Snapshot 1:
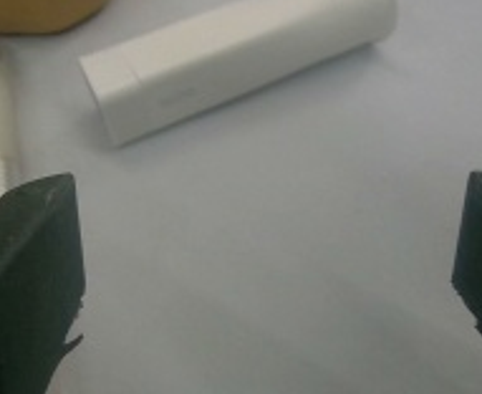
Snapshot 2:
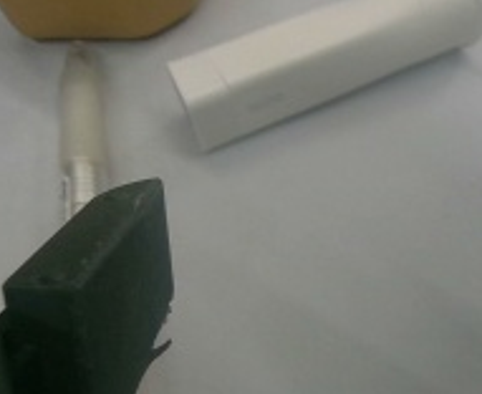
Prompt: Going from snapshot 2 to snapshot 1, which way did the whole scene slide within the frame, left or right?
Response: Left

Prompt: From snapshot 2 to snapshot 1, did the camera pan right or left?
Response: Right

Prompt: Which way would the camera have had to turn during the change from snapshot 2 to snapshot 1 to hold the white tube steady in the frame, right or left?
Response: Left

